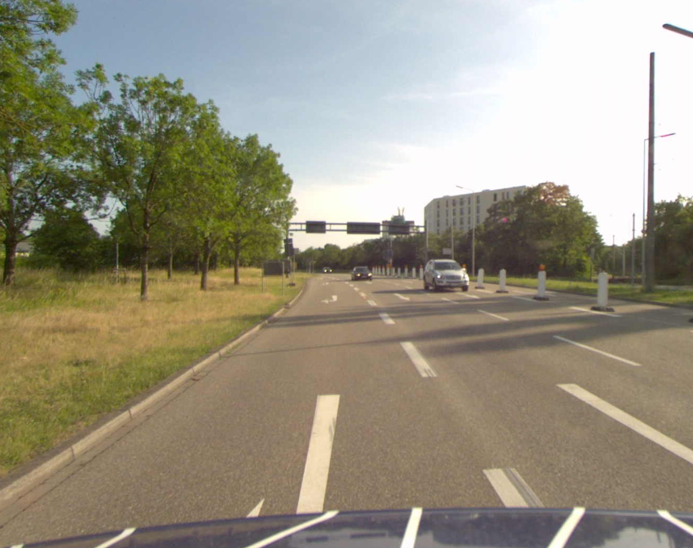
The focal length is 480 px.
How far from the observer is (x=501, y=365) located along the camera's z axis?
7.72 metres

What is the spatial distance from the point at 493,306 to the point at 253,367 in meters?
12.2

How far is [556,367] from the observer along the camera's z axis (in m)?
7.45

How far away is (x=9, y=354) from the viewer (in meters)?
10.0

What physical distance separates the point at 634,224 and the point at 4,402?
5165 cm

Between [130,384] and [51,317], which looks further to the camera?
[51,317]

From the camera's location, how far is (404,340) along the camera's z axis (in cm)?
1036

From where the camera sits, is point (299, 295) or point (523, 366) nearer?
point (523, 366)

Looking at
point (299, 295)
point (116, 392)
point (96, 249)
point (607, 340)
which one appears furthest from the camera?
point (96, 249)

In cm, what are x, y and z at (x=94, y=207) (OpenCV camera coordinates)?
(-1284, -348, 2748)

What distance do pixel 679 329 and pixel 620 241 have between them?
70.0 m

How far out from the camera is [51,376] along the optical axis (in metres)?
7.77

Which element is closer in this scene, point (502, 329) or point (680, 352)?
point (680, 352)

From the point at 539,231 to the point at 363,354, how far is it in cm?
5433

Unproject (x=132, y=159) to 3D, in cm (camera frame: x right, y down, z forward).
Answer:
(-810, -448, 2016)

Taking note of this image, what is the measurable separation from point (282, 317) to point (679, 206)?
57.3 m

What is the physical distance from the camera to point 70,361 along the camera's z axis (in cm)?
918

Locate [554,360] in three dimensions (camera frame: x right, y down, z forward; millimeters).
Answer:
(3684, 1519, 7954)

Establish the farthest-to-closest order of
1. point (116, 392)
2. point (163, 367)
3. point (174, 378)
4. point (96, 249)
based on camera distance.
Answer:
point (96, 249) → point (163, 367) → point (174, 378) → point (116, 392)

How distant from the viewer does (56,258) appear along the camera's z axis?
48085 millimetres

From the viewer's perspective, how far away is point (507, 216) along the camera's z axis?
6305cm

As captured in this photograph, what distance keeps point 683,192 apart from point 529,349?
59293mm

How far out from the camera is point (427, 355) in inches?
342
